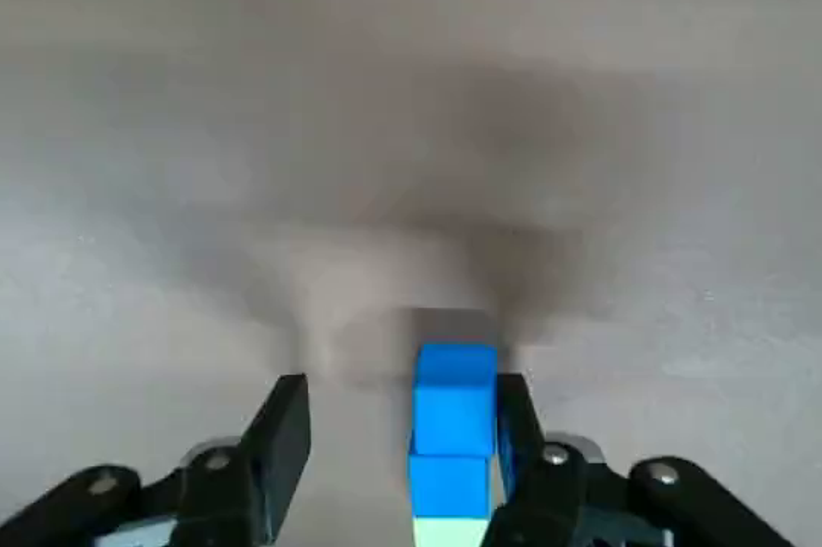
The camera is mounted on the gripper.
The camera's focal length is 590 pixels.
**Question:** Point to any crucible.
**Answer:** I can't spot any crucible.

**Question:** Give a pixel on a blue cube, and its distance along the optical axis in centimetres.
**Answer:** (455, 407), 13.5 cm

